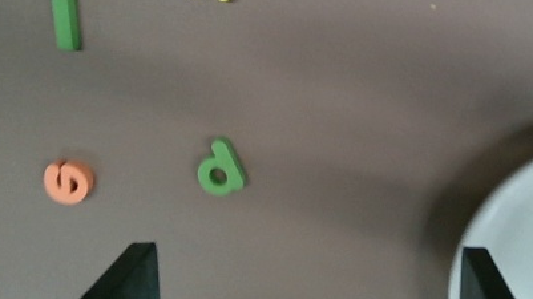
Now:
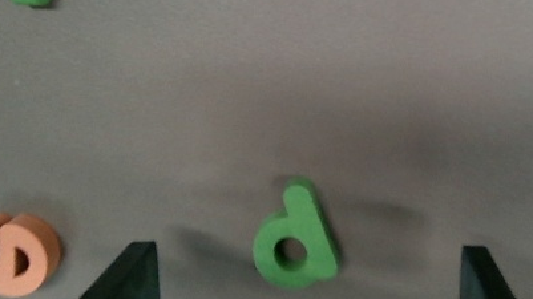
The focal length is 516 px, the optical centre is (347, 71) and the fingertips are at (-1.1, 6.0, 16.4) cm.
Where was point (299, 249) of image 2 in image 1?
[222, 174]
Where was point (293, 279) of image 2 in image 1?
[220, 190]
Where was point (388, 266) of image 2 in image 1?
[273, 181]
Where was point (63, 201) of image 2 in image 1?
[93, 151]
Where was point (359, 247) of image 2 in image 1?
[256, 171]
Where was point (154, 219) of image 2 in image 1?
[143, 160]
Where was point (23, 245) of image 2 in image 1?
[74, 176]
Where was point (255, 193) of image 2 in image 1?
[196, 145]
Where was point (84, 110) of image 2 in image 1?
[101, 104]
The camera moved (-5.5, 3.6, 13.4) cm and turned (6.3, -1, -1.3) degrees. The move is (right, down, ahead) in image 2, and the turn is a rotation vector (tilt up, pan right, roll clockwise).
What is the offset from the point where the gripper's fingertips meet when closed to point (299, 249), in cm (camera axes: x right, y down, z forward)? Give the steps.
Match in image 1: (222, 174)
Lens distortion: small
Without the rotation = (222, 174) rotated by (-6.3, 1, 1.3) degrees = (225, 231)
Disparity in x = 225 − 299 = -74 px
Pixels from centre = 225 − 347 = -122 px
Depth = (focal length × move right − pixels from centre × move ahead) ÷ disparity = (516 × (-5.5) − (-122) × 13.4) ÷ (-74) = (-2838 − (-1634.8)) ÷ (-74) = -1203.2 ÷ (-74) = 16.3 cm
Right of the camera = (x − centre x) × depth ÷ focal length = (299 − 347) × 16.3 ÷ 516 = -1.5 cm
Down from the camera = (y − centre y) × depth ÷ focal length = (249 − 71) × 16.3 ÷ 516 = 5.6 cm
Offset = (right, down, depth) − fingertips = (-1.5, 5.6, 16.3) − (-1.1, 6.0, 16.4) = (-0.4, -0.4, -0.1) cm
Between the fingers? yes
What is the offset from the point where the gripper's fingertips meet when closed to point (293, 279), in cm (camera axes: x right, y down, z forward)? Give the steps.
Match in image 1: (220, 190)
Lens distortion: small
Without the rotation = (220, 190) rotated by (-6.3, 1, 1.3) degrees = (222, 248)
Disparity in x = 222 − 293 = -71 px
Pixels from centre = 222 − 347 = -125 px
Depth = (focal length × move right − pixels from centre × move ahead) ÷ disparity = (516 × (-5.5) − (-125) × 13.4) ÷ (-71) = (-2838 − (-1675)) ÷ (-71) = -1163 ÷ (-71) = 16.4 cm
Right of the camera = (x − centre x) × depth ÷ focal length = (293 − 347) × 16.4 ÷ 516 = -1.7 cm
Down from the camera = (y − centre y) × depth ÷ focal length = (279 − 71) × 16.4 ÷ 516 = 6.6 cm
Offset = (right, down, depth) − fingertips = (-1.7, 6.6, 16.4) − (-1.1, 6.0, 16.4) = (-0.6, 0.6, 0.0) cm
Between the fingers? yes
